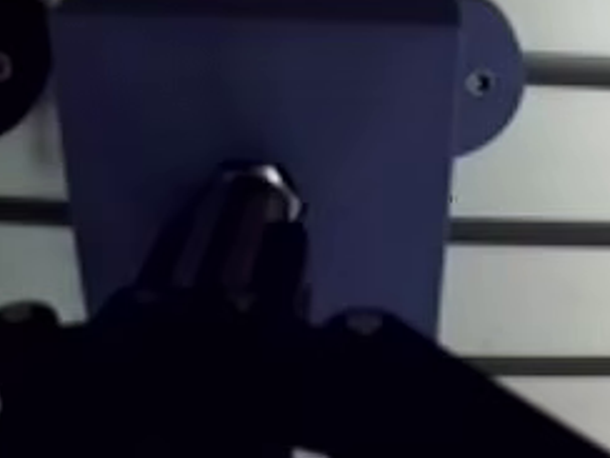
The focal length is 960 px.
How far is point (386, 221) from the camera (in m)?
0.182
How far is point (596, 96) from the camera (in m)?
0.249
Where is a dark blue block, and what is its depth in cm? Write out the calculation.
Pixel: (256, 33)
Opposite edges: (60, 116), (453, 128)
Apparent size = sqrt((453 - 60)^2 + (128 - 116)^2) = 393 px
Real size ≈ 7.3 cm
Distance from the camera = focal length * real size / apparent size = 960 * 7.3 / 393 = 17.8 cm
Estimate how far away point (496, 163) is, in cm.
25.7
